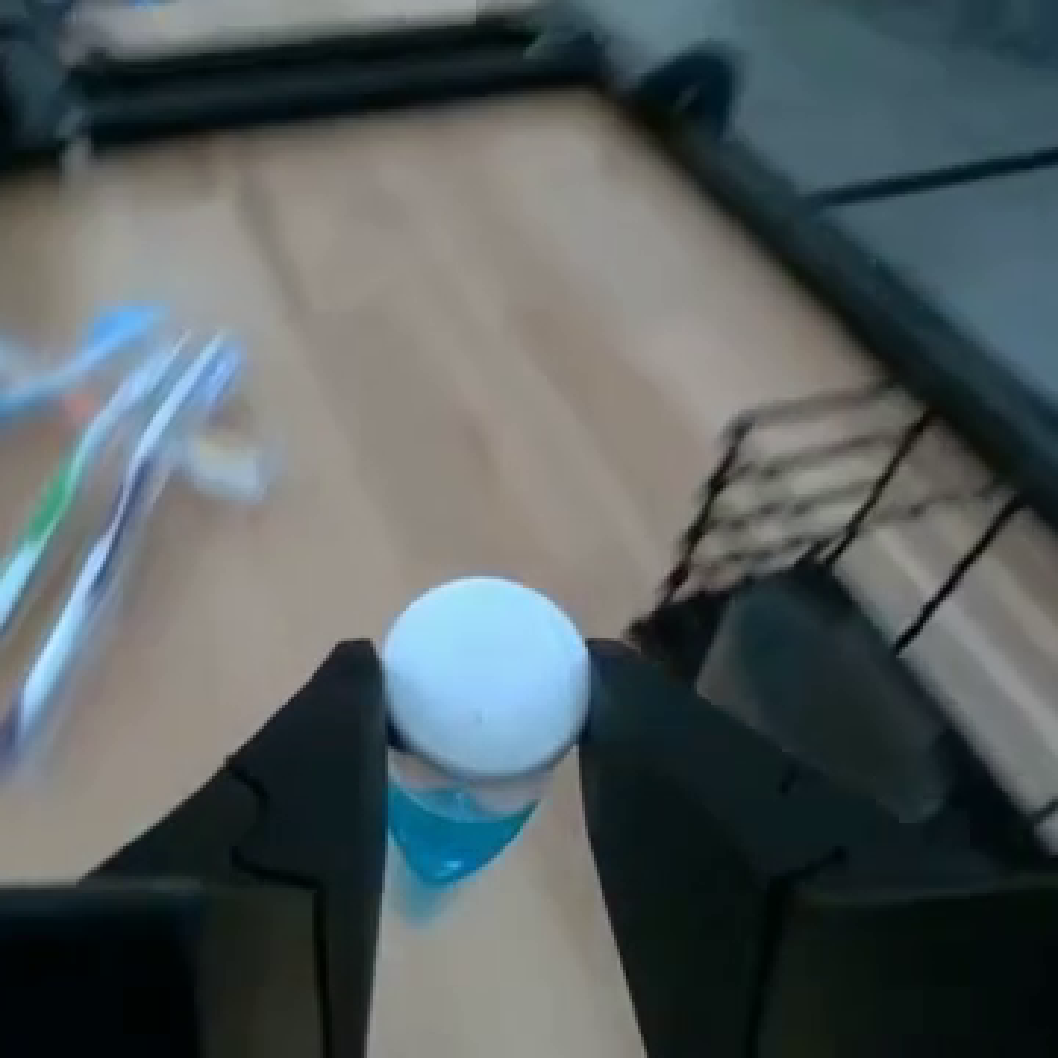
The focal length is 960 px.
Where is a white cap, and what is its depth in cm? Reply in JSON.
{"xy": [480, 650], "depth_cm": 10.1}
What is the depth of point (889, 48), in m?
2.685
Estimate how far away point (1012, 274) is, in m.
1.983
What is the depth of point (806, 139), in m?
2.302
